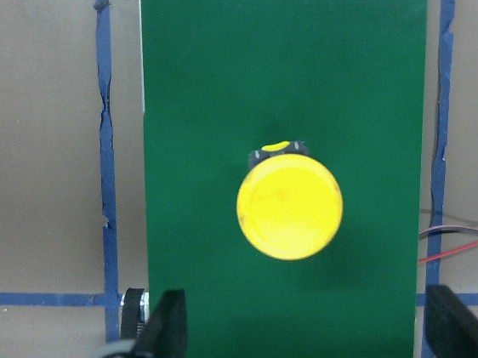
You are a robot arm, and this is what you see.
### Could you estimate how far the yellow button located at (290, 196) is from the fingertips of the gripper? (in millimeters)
41 millimeters away.

